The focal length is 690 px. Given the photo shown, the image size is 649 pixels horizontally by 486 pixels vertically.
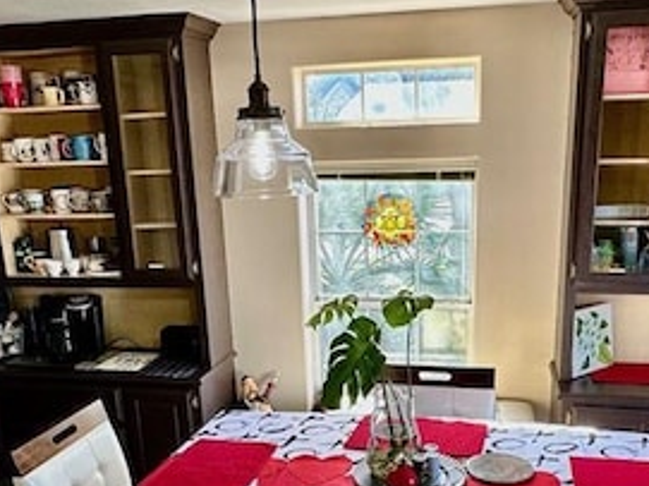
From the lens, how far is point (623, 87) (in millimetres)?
2795

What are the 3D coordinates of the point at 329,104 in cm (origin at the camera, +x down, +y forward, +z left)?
(-64, 345, -3)

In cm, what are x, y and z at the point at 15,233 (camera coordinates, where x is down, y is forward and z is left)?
(-2, 363, 156)

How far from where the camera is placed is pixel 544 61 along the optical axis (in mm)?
3144

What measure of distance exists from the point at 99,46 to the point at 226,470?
82.4 inches

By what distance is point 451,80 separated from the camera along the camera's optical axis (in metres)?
3.31

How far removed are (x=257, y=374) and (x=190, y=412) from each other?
1.73 feet

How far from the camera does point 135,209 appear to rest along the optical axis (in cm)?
342

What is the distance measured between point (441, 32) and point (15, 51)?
76.6 inches

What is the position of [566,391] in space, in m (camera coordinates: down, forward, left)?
(0.66, 2.88, -1.06)

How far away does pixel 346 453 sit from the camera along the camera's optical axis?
2.11m

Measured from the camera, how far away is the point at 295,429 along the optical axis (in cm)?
233

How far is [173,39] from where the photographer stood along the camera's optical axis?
125 inches

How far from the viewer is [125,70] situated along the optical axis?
3.33 meters

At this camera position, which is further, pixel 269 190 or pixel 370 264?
pixel 370 264

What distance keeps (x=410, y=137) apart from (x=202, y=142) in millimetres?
981

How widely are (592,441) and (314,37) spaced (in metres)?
2.22

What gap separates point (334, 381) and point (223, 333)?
195cm

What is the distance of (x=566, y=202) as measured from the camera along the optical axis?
3083 mm
